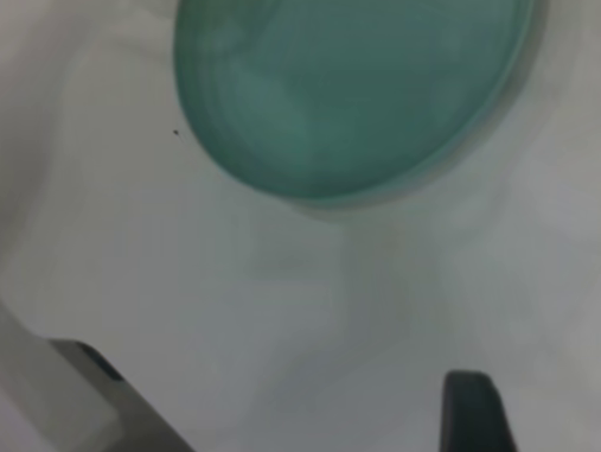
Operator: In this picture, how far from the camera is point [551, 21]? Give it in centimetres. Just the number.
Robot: 33.6
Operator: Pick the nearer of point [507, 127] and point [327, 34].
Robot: point [507, 127]
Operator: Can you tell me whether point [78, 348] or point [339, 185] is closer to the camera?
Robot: point [339, 185]
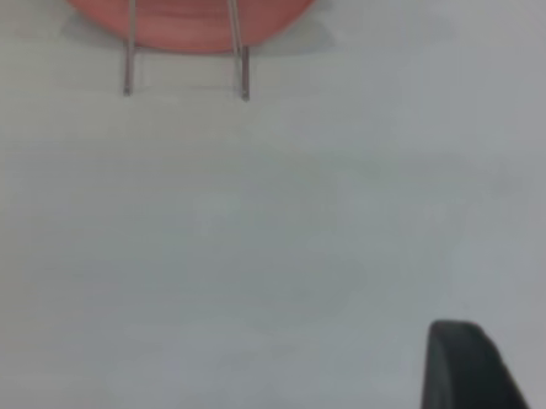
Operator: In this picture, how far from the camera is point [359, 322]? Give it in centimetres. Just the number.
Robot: 46.0
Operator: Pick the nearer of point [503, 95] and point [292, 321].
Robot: point [292, 321]
